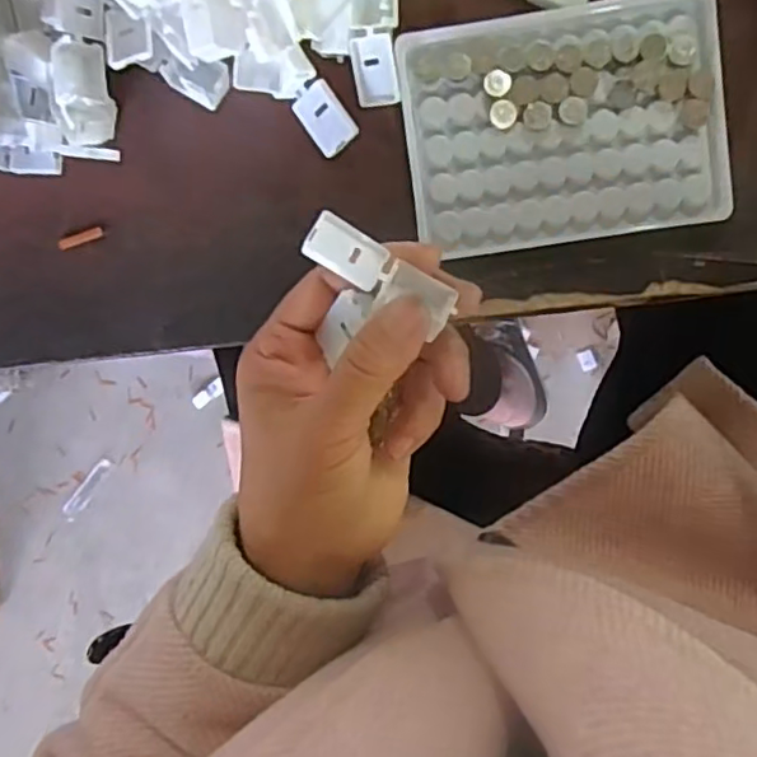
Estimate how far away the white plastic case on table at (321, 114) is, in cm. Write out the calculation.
Endpoints: (302, 88), (345, 148)
Physical size ~ 3.2 cm
Size in pixels = sqrt((345 - 302)**2 + (148 - 88)**2) = 74 px
Focal length ~ 760 px
Depth = focal length * physical size / size in pixels = 760 * 3.2 / 74 = 32.9 cm
